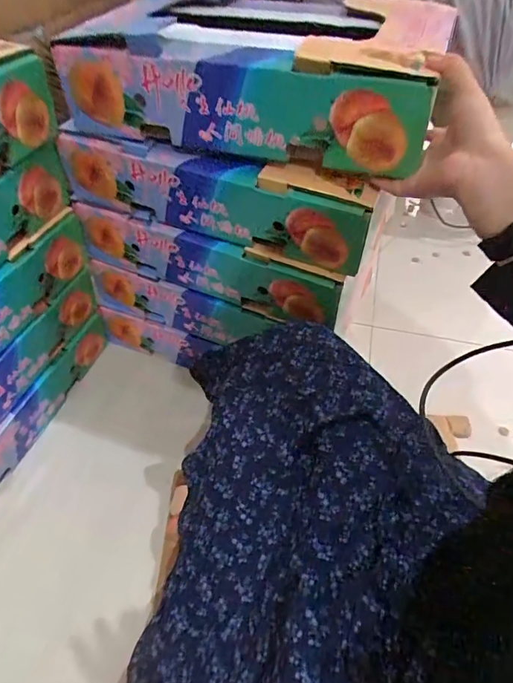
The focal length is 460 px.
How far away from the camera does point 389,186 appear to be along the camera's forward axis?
47.4cm

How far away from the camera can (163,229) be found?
607mm

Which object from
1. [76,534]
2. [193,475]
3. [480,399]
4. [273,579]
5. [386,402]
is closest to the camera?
[273,579]

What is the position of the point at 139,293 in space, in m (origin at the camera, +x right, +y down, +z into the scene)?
(-0.181, -0.074, 0.720)

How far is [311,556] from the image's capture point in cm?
36.5

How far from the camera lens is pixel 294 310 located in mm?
599

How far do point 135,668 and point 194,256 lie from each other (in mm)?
467

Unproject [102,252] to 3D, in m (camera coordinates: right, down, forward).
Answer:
(-0.228, -0.131, 0.691)

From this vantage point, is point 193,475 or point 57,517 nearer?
point 193,475

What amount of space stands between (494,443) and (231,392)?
0.490 meters

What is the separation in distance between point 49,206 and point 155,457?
377mm

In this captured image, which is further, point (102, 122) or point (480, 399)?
point (480, 399)

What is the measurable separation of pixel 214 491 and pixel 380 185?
0.360 m

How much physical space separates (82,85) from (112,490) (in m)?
0.527

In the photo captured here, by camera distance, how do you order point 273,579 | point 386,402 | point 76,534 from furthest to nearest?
1. point 76,534
2. point 386,402
3. point 273,579

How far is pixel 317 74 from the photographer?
1.423 feet

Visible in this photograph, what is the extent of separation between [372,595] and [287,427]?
0.158 m

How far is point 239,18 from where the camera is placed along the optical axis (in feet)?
1.778

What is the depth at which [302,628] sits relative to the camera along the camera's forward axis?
33.5cm

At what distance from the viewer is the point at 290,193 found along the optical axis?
1.633 feet

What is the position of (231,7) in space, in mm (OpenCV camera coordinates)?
(-29, -390, 551)

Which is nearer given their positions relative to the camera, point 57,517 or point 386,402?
point 386,402

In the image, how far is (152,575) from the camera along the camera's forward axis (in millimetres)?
572
